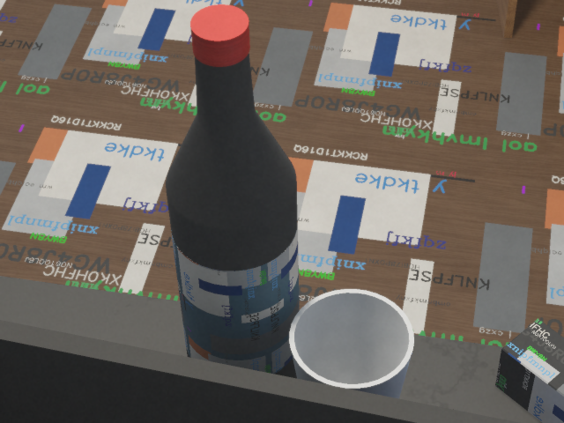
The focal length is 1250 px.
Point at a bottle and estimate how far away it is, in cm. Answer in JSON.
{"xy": [233, 211], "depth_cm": 69.1}
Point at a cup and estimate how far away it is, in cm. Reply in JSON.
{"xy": [352, 342], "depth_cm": 80.0}
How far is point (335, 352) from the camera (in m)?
0.804
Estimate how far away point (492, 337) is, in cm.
169.0
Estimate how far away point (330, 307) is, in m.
0.777
